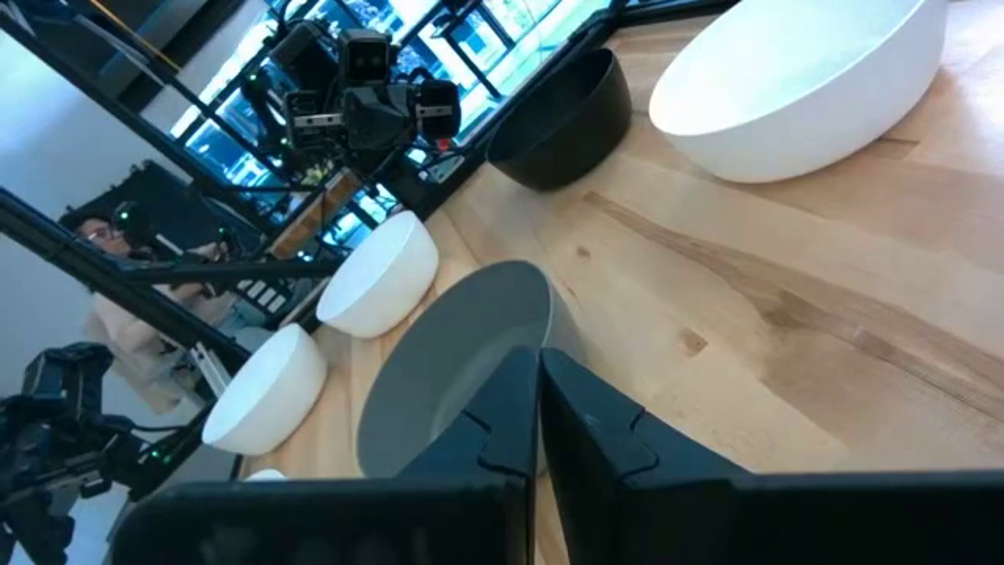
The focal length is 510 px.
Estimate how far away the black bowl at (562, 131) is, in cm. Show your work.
Real size ~ 13.5 cm
Edges: (514, 178), (621, 70)
Size in pixels = sqrt((621 - 514)**2 + (178 - 70)**2) = 152 px
Distance = focal length * real size / size in pixels = 510 * 13.5 / 152 = 45.3 cm
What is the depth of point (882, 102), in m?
0.244
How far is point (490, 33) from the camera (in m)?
3.398
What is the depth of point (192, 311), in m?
0.711
